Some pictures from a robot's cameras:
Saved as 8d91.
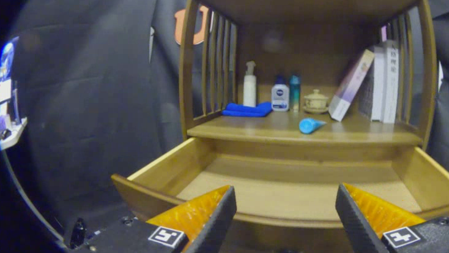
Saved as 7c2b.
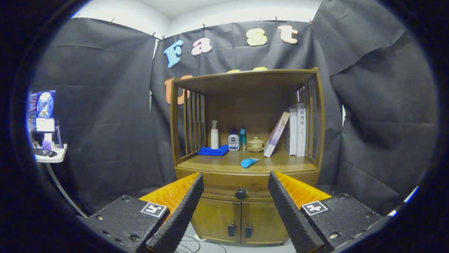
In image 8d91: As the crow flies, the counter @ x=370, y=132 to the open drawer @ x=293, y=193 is 23.3 centimeters.
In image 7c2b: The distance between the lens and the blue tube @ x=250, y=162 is 50.1 centimeters.
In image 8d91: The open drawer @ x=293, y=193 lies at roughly 35.5 centimeters from the camera.
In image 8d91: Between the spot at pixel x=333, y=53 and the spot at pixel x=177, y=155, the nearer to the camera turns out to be the spot at pixel x=177, y=155.
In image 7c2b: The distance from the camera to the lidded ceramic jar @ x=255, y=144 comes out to 70.2 centimeters.
